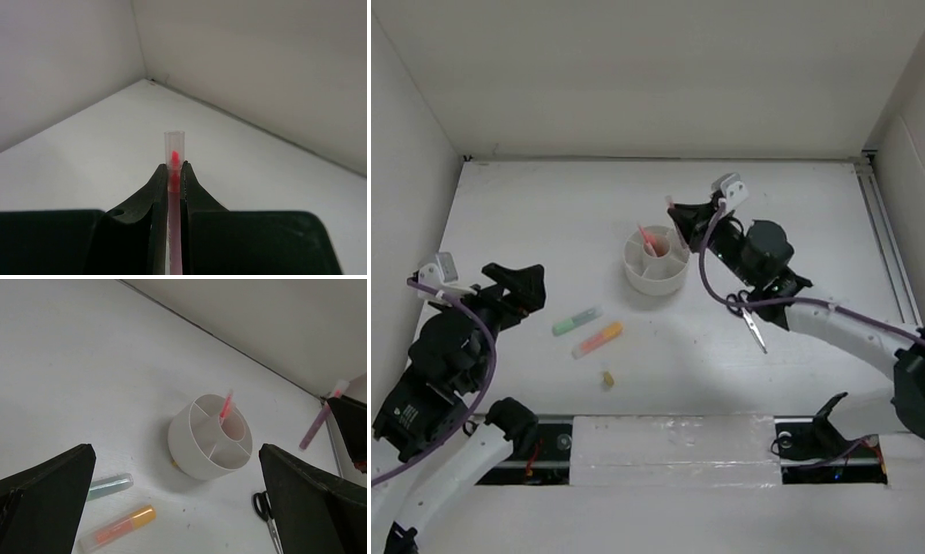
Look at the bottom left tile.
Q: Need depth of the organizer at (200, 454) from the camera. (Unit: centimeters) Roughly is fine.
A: Roughly 45 cm.
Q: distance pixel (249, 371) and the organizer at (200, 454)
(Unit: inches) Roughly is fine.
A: approx 17 in
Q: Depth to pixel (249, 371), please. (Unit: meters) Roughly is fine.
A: Roughly 0.81 m from the viewpoint.
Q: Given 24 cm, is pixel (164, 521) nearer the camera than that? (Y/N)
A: N
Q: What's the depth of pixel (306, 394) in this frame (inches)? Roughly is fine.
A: It's roughly 38 in from the lens.
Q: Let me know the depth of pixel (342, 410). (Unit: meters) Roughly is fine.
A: Looks like 0.34 m.
